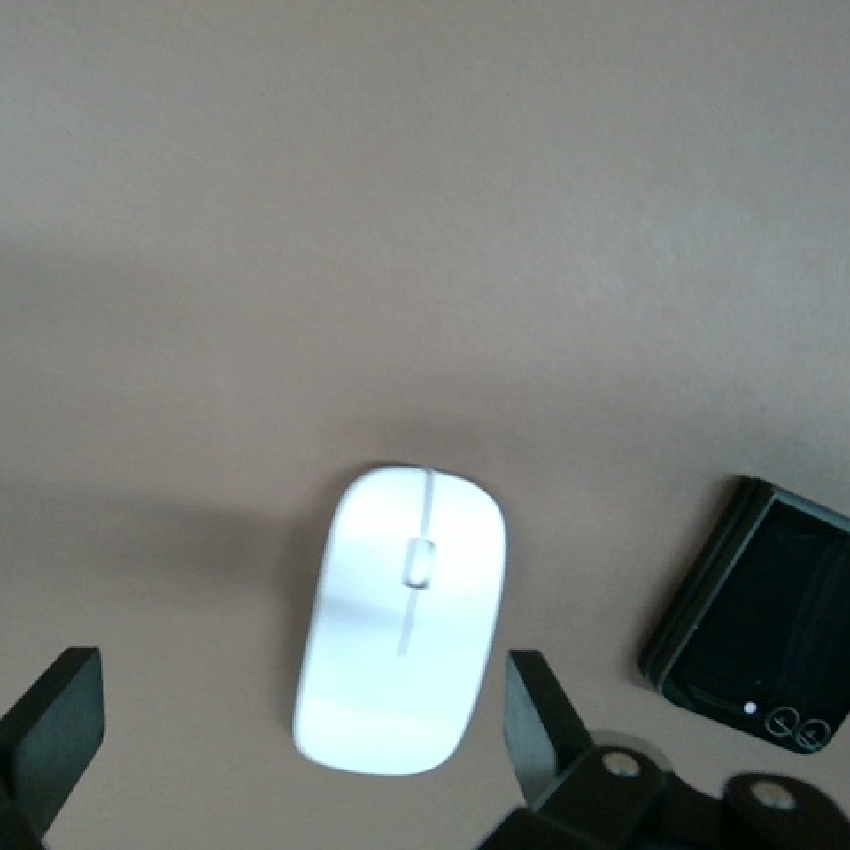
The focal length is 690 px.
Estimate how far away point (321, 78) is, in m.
0.20
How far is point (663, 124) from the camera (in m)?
0.20
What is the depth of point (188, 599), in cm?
23.1
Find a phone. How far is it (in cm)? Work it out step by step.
Position in the image: (785, 620)
Edges: (725, 723), (845, 518)
Apparent size = sqrt((845 - 725)**2 + (723 - 518)**2) = 238 px
Physical size ~ 8.1 cm
Distance = focal length * physical size / apparent size = 690 * 8.1 / 238 = 23.5 cm
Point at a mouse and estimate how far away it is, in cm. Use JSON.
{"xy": [415, 558], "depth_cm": 20.4}
